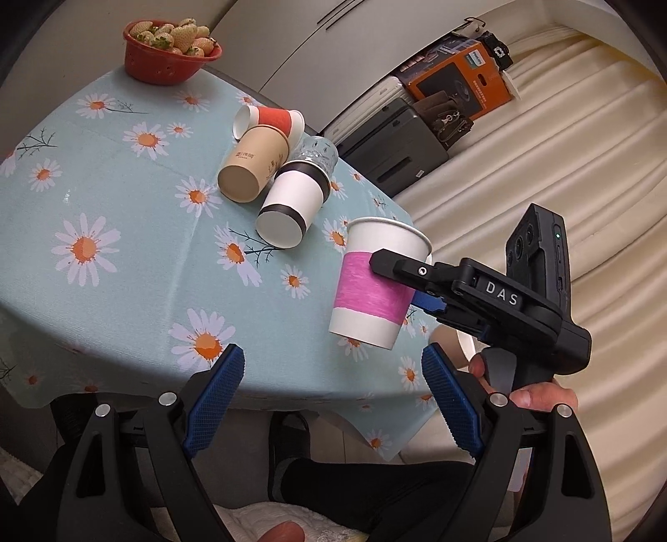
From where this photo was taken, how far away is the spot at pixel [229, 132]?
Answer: It's 31.2 cm away.
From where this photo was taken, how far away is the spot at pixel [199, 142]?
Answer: It's 26.3 cm away.
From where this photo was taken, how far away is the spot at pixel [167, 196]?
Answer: It's 20.7 cm away.
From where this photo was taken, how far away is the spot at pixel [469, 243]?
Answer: It's 103.5 cm away.
